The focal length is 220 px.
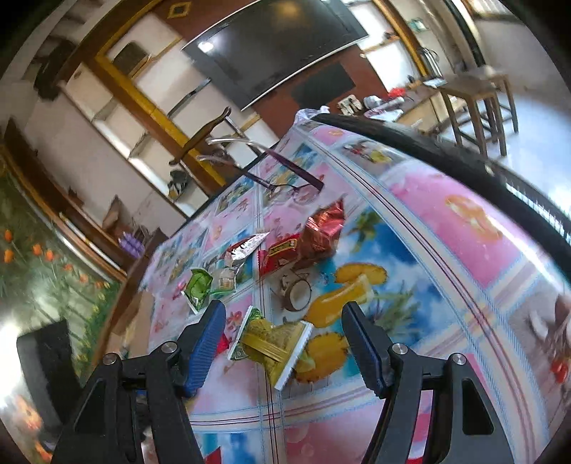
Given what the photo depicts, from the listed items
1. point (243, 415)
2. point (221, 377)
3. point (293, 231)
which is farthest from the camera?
point (293, 231)

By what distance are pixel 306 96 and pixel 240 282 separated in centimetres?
161.0

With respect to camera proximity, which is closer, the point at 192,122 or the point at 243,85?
the point at 243,85

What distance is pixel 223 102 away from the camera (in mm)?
1309

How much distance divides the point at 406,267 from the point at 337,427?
115 mm

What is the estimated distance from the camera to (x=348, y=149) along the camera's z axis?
0.891 ft

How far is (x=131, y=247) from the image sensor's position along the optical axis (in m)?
1.42

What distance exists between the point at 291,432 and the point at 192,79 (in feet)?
5.95

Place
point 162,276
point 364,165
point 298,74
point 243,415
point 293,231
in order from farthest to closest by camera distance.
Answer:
point 298,74, point 162,276, point 293,231, point 364,165, point 243,415

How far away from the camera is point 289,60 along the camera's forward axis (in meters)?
1.11

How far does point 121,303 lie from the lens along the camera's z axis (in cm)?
114.9

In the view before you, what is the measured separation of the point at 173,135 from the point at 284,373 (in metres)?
1.66

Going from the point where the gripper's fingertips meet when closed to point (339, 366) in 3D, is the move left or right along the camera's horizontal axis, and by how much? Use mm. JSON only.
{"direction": "right", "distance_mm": 37}

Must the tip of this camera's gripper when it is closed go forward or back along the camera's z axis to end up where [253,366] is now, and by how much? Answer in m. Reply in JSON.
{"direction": "forward", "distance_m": 0.040}

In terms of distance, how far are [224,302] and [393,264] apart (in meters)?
0.20

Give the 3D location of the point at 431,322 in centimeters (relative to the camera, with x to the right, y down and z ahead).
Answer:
(8.7, 4.4, 10.0)

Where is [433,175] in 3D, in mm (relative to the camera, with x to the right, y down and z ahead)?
(136, -65, 156)

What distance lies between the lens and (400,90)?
129.3 centimetres

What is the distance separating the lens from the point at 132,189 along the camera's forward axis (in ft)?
4.96

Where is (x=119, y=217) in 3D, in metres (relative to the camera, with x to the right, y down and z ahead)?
(-1.423, -0.258, 1.520)

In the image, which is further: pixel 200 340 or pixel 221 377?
pixel 221 377

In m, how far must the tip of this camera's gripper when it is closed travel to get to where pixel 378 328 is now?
0.06

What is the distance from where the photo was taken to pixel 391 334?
0.378ft

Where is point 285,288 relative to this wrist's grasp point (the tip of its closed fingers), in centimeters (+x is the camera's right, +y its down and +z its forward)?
(0.3, 0.4, 7.9)

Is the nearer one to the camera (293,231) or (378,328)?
(378,328)

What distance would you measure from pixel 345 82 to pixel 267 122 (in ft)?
2.37

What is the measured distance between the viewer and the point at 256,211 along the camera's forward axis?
0.38 m
